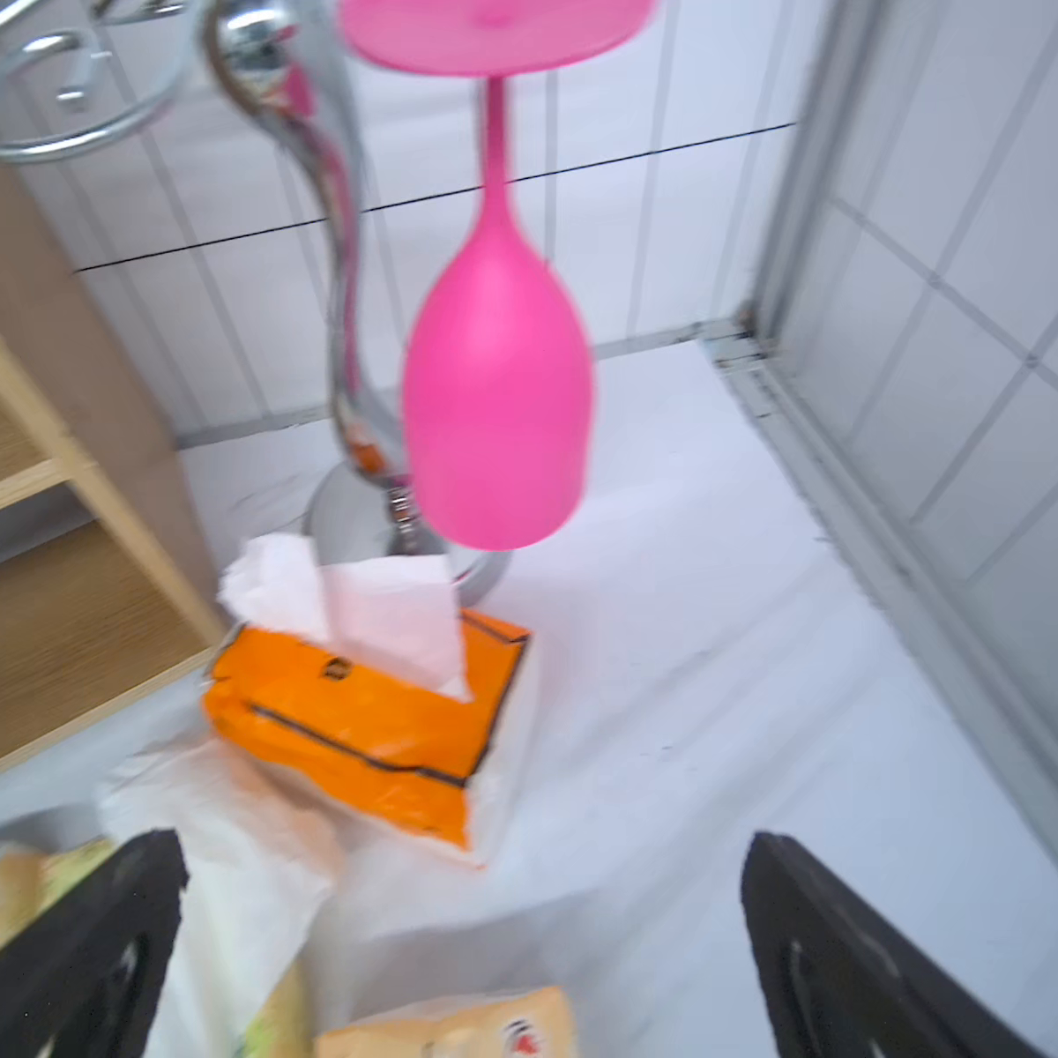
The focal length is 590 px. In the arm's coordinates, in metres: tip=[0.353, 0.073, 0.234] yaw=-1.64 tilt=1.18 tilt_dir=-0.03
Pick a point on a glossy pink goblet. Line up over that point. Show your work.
Glossy pink goblet: pixel (495, 394)
Going straight down, the gripper lands at: (519, 989)
Gap right in the image ≈ 0.006 m (as if seen from straight overhead; perspective puts the point's pixel left of the landing spot)
Gap up in the image ≈ 0.142 m
Image right, in the arm's axes = (cos(yaw), sin(yaw)) = (cos(-1.64), sin(-1.64)) = (-0.069, -0.998)
Image up, in the arm's axes = (-sin(yaw), cos(yaw)) = (0.998, -0.069)
Move = gap right × image right + gap up × image up = 0.006 × (-0.069, -0.998) + 0.142 × (0.998, -0.069) = (0.141, -0.016) m
Target = tip + move = (0.353, 0.073) + (0.141, -0.016) = (0.494, 0.057) m
Length of the move = √(0.141² + (-0.016)²) = 0.142 m
Lined up before moving (within 0.02 m)? 0.142 ≥ 0.02, so no
